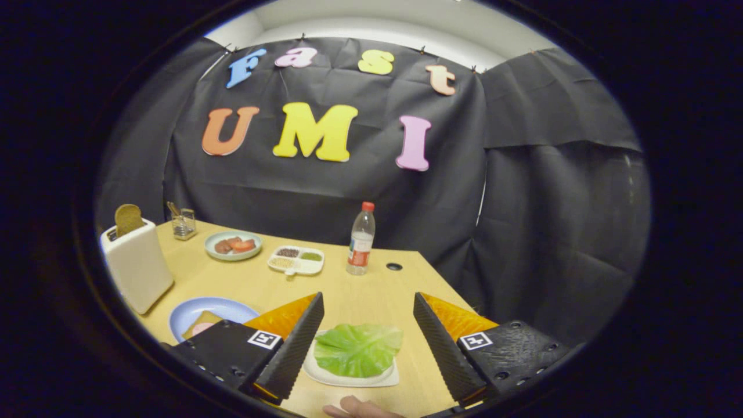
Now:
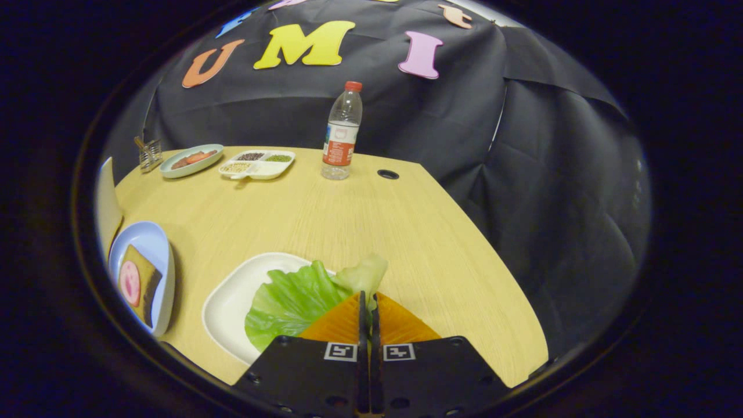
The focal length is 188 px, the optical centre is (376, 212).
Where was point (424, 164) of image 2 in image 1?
[421, 251]
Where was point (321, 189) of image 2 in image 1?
[350, 283]
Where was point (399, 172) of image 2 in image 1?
[402, 263]
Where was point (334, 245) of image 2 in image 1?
[369, 321]
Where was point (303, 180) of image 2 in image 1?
[335, 276]
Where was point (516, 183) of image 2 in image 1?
[501, 250]
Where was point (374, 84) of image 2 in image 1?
[377, 183]
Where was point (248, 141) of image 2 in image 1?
[274, 230]
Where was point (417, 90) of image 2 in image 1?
[412, 182]
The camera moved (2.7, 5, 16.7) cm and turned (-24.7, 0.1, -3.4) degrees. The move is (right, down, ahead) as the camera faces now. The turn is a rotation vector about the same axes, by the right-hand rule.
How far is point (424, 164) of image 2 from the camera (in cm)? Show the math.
Match in image 1: (421, 251)
Lens distortion: too large to triangulate
Depth ≈ 74.6 cm
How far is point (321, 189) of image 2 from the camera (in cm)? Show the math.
Match in image 1: (350, 283)
Lens distortion: too large to triangulate
Depth ≈ 33.7 cm
